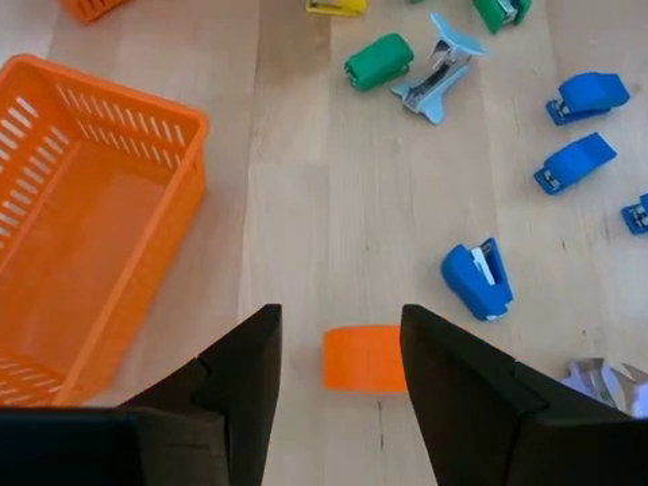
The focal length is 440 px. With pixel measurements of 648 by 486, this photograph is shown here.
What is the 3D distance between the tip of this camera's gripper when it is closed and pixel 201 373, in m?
0.049

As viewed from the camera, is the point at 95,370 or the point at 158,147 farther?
the point at 158,147

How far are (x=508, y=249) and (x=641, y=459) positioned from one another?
21.3 centimetres

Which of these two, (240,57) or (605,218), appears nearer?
(605,218)

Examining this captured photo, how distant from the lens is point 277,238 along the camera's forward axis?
242 mm

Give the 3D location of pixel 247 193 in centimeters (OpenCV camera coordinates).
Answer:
(-4.4, -2.8, 25.0)

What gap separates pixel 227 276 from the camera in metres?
0.234

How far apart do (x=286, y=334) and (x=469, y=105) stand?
0.572 feet

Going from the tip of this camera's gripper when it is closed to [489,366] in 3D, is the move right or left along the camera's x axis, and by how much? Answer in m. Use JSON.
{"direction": "right", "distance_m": 0.023}

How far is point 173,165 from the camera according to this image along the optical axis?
9.60 inches

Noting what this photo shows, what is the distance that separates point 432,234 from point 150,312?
0.158m

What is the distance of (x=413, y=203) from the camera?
0.249 metres

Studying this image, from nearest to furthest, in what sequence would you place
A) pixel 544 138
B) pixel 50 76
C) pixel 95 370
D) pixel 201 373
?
pixel 201 373 → pixel 95 370 → pixel 50 76 → pixel 544 138

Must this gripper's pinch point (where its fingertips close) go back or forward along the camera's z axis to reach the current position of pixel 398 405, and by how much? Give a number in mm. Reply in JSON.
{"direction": "forward", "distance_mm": 105}

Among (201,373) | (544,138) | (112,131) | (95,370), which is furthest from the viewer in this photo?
(544,138)

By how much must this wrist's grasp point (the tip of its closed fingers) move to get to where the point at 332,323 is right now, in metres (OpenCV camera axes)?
(0.000, 0.022, 0.117)

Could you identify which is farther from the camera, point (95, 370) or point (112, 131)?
point (112, 131)

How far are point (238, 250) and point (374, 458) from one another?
0.412 ft

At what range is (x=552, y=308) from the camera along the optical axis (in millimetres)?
231

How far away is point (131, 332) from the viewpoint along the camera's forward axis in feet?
0.709

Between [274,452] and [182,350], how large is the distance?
69 millimetres

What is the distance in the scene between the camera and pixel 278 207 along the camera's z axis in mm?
247

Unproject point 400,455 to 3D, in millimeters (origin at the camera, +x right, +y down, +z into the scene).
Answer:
(36, 101, 208)

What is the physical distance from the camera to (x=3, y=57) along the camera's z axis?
0.917ft

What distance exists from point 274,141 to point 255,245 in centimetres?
6.6

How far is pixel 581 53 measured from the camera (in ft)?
0.929

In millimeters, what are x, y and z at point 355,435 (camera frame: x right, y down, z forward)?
(15, 93, 210)
